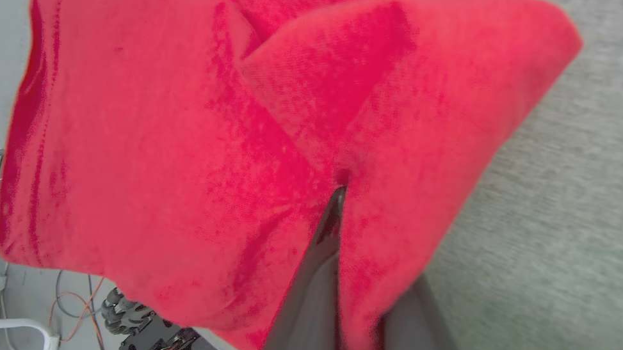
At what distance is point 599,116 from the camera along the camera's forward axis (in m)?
0.074

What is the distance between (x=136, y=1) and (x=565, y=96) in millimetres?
164

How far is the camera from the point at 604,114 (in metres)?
0.074

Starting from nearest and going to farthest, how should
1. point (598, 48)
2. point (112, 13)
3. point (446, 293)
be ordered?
point (598, 48), point (446, 293), point (112, 13)

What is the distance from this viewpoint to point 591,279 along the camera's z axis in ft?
0.251

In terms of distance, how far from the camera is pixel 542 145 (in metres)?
0.082

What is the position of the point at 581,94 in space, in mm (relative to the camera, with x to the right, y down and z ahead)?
(73, -22, 76)

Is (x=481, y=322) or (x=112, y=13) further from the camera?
(x=112, y=13)

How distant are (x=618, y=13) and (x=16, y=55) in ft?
1.256

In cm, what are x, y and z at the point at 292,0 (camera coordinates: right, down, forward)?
(-0.7, -6.3, 11.2)

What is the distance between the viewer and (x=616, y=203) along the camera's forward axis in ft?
0.240

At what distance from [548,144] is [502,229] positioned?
28 mm

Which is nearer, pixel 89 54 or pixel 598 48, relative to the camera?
pixel 598 48

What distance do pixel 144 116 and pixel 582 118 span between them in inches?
5.99

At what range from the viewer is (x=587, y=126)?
7.6 cm

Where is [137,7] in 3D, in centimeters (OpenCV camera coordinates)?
(-7.3, -7.0, 13.6)

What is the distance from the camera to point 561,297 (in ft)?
0.264

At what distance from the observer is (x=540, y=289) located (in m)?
0.083

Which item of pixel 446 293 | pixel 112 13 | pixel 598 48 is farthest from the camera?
pixel 112 13

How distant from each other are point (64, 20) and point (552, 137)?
0.204m

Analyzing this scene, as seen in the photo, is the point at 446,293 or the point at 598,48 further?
the point at 446,293

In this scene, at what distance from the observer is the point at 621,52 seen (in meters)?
0.071

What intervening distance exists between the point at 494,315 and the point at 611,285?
32 mm
